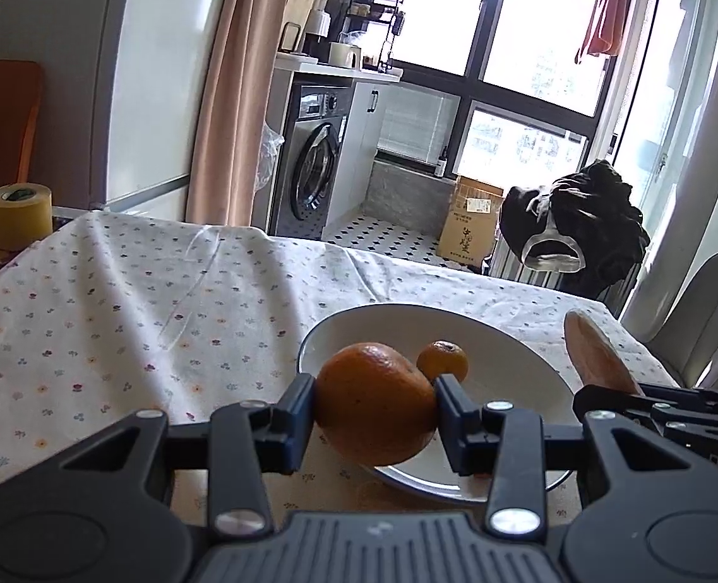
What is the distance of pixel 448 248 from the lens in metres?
2.612

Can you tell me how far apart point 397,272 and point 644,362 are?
1.043 feet

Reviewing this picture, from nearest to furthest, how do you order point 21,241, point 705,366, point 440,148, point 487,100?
point 21,241 < point 705,366 < point 487,100 < point 440,148

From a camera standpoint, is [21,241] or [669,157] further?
[669,157]

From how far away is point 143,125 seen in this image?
0.938 m

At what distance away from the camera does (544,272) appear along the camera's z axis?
1302mm

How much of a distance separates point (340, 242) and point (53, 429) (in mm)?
2243

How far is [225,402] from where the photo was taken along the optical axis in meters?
0.306

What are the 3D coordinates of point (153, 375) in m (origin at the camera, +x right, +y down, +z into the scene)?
(-0.137, 0.057, 0.290)

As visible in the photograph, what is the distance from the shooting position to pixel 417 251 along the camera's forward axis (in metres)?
2.601

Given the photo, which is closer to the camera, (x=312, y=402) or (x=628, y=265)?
(x=312, y=402)

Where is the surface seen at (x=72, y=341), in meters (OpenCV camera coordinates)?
(-0.219, 0.040, 0.310)

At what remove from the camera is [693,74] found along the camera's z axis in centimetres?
118.4

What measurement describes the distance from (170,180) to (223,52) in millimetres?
364

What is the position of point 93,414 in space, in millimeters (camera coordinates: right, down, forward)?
(-169, 79, 258)

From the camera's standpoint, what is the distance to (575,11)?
84.79 inches

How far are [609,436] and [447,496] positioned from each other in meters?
0.164

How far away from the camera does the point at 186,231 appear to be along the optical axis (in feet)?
1.718

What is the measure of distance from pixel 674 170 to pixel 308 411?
1660mm

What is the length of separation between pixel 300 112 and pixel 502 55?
1.546 metres

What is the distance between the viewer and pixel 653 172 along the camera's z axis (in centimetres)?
141.1

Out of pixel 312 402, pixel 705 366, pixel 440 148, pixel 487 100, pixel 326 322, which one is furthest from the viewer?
pixel 440 148
